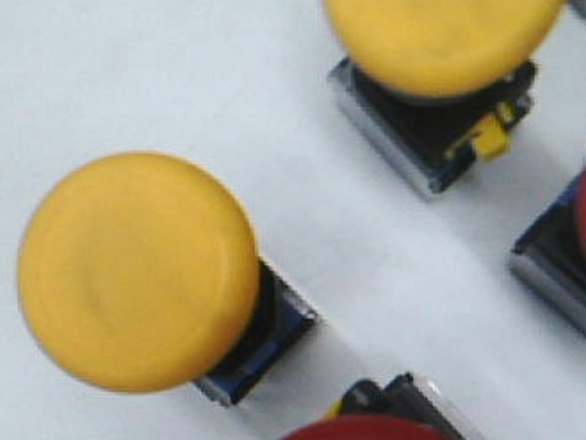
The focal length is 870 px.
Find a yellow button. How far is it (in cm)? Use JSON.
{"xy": [139, 269], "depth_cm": 13.5}
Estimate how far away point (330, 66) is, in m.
0.211
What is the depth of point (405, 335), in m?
0.207
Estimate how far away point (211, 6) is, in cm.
21.4
